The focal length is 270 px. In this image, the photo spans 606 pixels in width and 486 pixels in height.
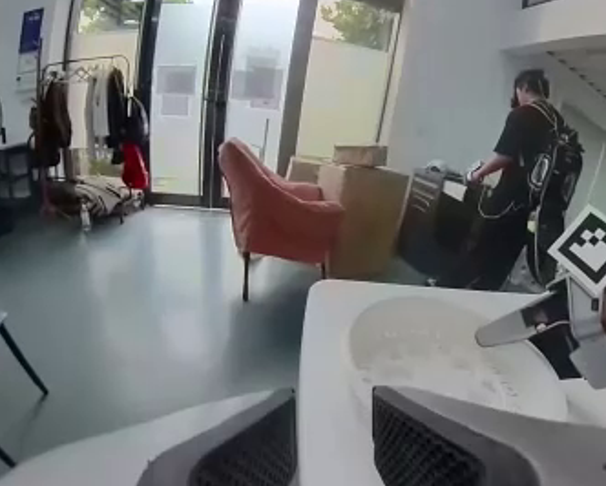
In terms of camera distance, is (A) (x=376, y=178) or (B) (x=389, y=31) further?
(B) (x=389, y=31)

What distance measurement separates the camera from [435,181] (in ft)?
6.828

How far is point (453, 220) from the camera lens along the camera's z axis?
6.101ft

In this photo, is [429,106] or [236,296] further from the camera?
[429,106]

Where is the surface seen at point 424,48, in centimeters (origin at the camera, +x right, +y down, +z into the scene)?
(119.1, -202.2, 234.2)

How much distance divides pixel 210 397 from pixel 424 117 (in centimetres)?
302.0

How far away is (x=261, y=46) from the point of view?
2.501 meters

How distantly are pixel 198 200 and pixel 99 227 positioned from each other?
106.9cm

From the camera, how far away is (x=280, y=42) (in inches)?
98.36

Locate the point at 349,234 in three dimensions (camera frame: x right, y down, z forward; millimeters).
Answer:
(315, -57, 1859)

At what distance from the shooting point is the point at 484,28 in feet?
7.266

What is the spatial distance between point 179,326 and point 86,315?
560mm

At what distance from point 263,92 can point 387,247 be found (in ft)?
6.623

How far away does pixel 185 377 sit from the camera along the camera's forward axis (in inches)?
42.29

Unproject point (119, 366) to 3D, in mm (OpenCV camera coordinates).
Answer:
(-829, 536, 1064)

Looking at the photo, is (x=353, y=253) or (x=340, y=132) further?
(x=340, y=132)

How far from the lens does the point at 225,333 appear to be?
4.447 feet

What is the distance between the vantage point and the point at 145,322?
1345mm

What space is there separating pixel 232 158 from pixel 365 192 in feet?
2.878

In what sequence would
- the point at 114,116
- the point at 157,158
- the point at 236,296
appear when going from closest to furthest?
1. the point at 236,296
2. the point at 114,116
3. the point at 157,158

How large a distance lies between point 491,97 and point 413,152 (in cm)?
119.1

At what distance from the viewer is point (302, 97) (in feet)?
8.897

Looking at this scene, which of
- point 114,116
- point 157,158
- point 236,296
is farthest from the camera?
point 157,158
